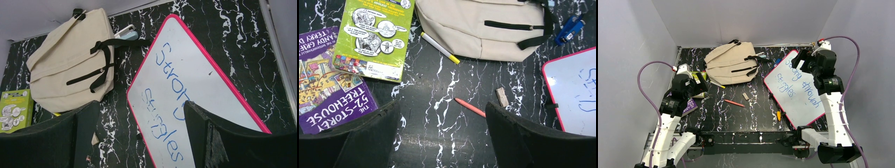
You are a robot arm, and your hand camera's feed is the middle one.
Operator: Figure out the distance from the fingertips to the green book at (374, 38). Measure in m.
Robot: 0.247 meters.
